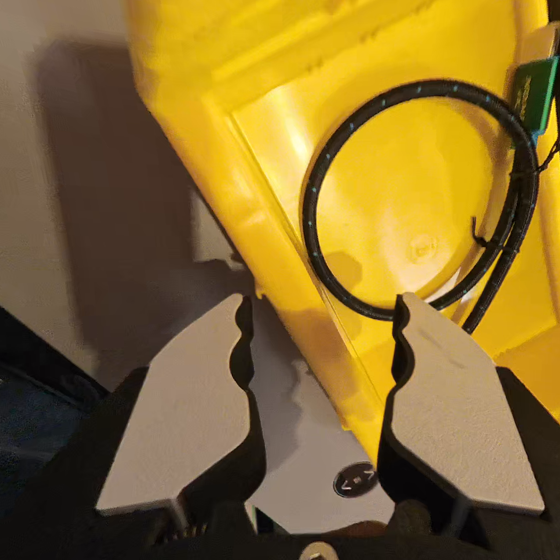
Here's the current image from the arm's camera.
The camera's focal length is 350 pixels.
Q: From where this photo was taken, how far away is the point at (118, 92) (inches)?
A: ~5.8 inches
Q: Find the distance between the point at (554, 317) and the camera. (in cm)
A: ~20.1 centimetres
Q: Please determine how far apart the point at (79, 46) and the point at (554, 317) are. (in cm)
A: ~26.7 centimetres
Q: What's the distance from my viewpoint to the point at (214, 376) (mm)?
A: ~89 millimetres
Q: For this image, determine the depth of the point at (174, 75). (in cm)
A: ~9.8 centimetres
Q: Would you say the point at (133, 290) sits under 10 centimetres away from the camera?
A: No
